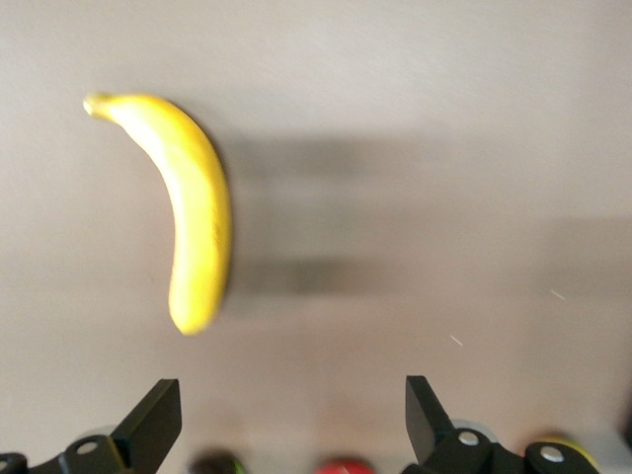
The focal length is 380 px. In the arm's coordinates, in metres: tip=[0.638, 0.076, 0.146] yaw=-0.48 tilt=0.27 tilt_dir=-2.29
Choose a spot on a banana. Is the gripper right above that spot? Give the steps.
Banana: at (165, 132)
Going straight down, the gripper lands at: (318, 253)
Offset right in the image: about -0.098 m
Offset up in the image: about 0.098 m
Image right, in the arm's axes = (cos(yaw), sin(yaw)) = (cos(-0.48), sin(-0.48)) = (0.887, -0.462)
Image up, in the arm's axes = (-sin(yaw), cos(yaw)) = (0.462, 0.887)
Move = offset right * image right + offset up * image up = -0.098 * (0.887, -0.462) + 0.098 * (0.462, 0.887) = (-0.042, 0.132) m
Goal = tip + move = (0.638, 0.076) + (-0.042, 0.132) = (0.596, 0.208) m
Distance to move = sqrt((-0.042)^2 + 0.132^2) = 0.139 m
Lined up (within 0.02 m)? 0.139 >= 0.02, so no
